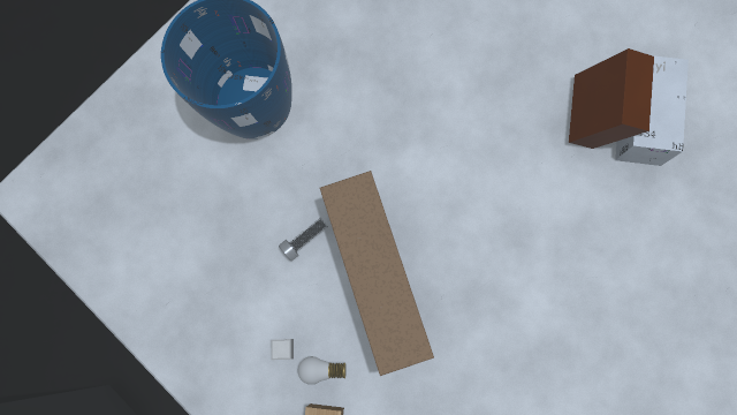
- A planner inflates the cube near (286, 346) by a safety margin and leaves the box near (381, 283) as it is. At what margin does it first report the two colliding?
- approximately 6.6 cm
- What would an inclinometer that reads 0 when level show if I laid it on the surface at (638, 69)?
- approximately 22°
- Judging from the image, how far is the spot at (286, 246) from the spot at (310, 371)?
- approximately 11.0 cm
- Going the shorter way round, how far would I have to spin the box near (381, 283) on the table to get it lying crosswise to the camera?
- approximately 72°
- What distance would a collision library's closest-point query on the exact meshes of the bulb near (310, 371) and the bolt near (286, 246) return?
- approximately 8.5 cm
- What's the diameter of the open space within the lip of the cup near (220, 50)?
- approximately 8.9 cm
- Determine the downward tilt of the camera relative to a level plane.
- approximately 79°
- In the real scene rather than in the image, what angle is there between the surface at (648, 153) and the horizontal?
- approximately 90°
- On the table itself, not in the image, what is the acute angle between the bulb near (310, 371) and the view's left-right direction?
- approximately 0°
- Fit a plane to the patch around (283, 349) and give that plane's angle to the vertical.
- approximately 87°
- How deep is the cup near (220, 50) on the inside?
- approximately 11.8 cm
